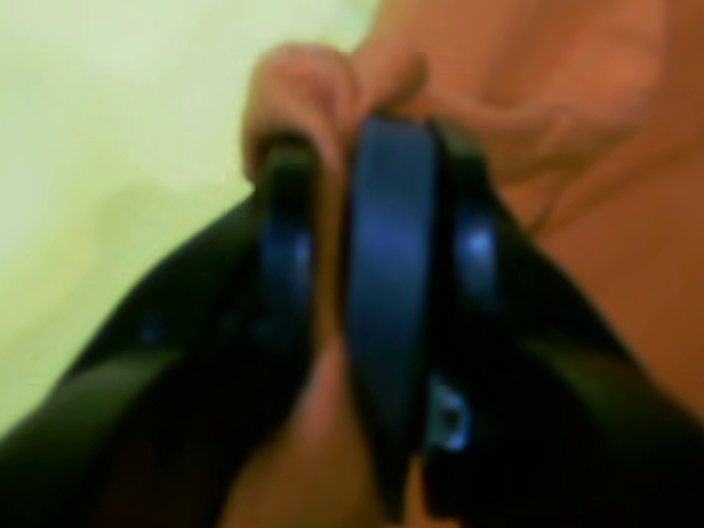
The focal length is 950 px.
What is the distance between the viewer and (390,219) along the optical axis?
3.90 inches

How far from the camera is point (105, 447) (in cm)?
7.2

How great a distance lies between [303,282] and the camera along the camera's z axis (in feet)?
0.317

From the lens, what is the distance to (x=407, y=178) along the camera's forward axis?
10.1 cm

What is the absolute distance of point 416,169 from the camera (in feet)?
0.332

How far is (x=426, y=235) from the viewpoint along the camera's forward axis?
99 millimetres

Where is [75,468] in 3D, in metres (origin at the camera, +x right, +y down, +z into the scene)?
(-0.020, 0.015, 0.070)

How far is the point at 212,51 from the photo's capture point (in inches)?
8.30

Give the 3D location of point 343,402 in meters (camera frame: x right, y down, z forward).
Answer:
(-0.001, 0.014, 0.100)

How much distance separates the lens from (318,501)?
101 mm

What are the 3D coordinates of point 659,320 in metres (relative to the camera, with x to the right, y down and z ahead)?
(0.066, 0.012, 0.202)

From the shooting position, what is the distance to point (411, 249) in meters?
0.098
